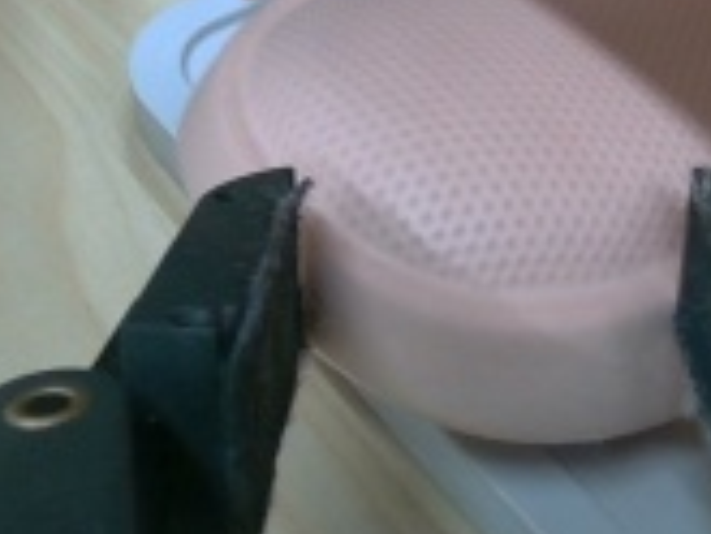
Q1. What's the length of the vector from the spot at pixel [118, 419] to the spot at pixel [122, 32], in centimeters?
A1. Roughly 14.0 centimeters

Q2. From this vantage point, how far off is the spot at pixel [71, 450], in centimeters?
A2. Roughly 6.5 centimeters

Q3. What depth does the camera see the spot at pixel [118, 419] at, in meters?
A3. Roughly 0.068 meters

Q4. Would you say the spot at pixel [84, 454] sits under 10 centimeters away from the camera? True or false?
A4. True

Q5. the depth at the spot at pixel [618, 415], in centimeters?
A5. Roughly 11.6 centimeters

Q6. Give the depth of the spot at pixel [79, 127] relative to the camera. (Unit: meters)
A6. Roughly 0.174 meters

